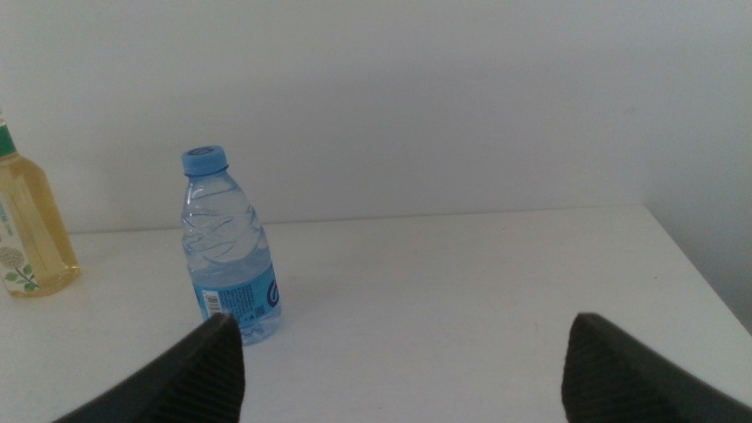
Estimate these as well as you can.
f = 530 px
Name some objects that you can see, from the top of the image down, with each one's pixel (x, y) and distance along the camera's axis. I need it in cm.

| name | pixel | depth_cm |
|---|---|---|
| yellow liquid bottle | [38, 257] | 54.6 |
| clear plastic water bottle | [230, 268] | 41.3 |

